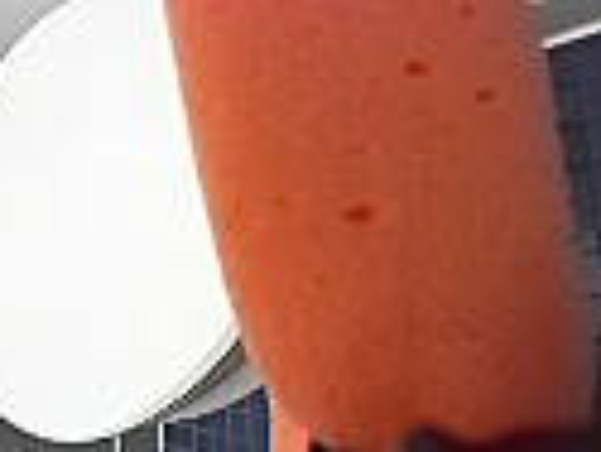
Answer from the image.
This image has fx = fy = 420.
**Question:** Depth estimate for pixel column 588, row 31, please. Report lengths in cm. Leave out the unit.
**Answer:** 53.6

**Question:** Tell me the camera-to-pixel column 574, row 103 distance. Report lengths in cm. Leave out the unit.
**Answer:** 54.0

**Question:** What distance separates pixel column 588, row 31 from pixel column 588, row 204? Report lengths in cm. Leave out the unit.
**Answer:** 22.0

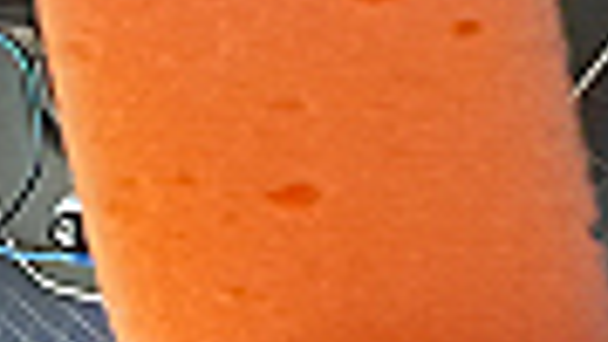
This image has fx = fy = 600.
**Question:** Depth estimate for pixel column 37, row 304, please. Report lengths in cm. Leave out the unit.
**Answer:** 88.6

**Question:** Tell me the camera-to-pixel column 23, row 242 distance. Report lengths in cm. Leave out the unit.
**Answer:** 46.6

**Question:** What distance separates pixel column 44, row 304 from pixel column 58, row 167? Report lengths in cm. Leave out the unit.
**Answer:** 53.0

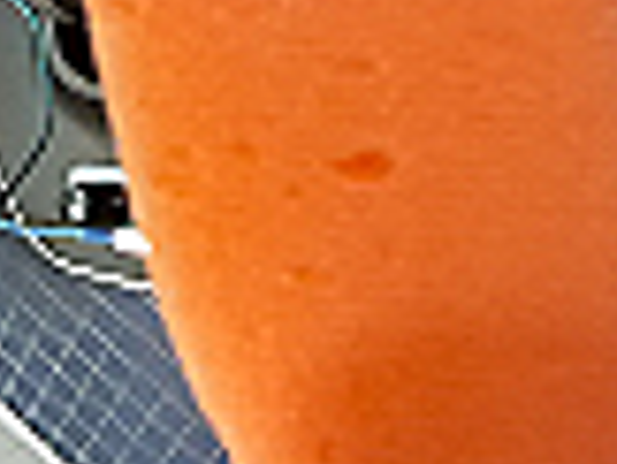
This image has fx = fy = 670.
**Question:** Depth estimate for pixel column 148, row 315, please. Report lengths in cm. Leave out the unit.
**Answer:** 90.6

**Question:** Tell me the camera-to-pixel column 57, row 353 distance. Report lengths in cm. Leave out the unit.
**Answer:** 99.3

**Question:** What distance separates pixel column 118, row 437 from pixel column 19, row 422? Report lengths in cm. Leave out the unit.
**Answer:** 19.8

